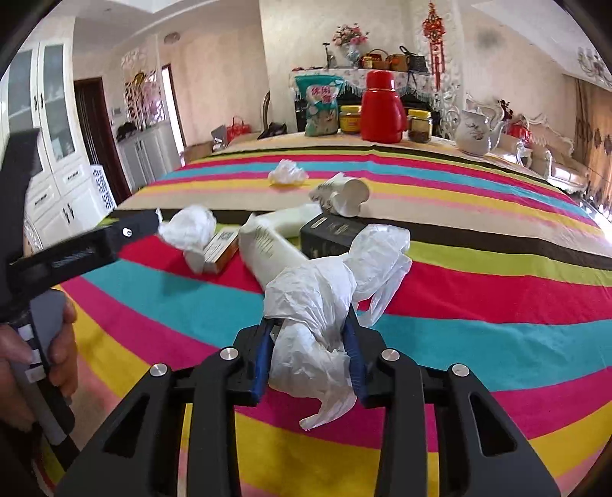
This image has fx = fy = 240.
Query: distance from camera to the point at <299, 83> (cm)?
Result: The depth is 64.3 cm.
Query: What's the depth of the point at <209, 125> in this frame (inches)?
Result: Its depth is about 136.1 in.
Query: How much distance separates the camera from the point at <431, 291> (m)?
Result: 0.189 m.
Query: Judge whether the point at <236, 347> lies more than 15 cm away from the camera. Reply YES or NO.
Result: NO.
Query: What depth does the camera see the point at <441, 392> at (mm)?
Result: I'd say 59 mm.
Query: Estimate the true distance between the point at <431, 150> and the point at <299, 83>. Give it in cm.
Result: approx 47.6 cm
